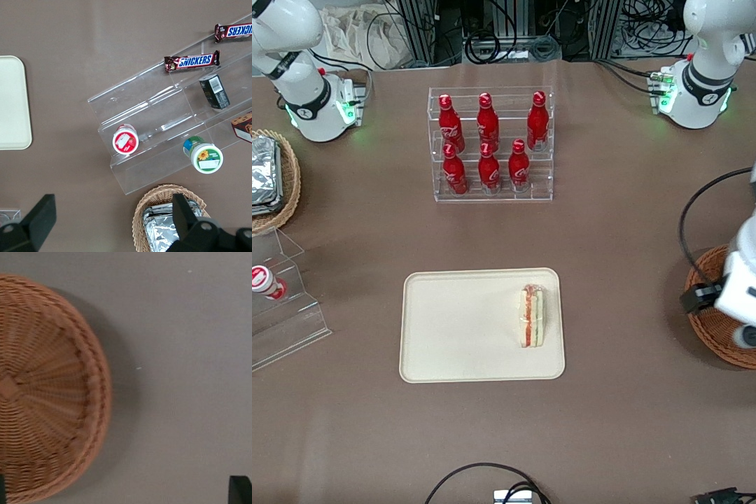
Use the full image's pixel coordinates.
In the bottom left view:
Estimate depth: the surface at x=247, y=371. -> about 485 mm
i need the depth for the surface at x=218, y=333 -> about 483 mm
The surface at x=150, y=384 is how far from the camera? -> about 506 mm
Estimate how far the surface at x=150, y=384 lies from the surface at x=218, y=333 in the physical scene. -> about 111 mm
What's the range from the camera to the surface at x=205, y=290? -> about 476 mm
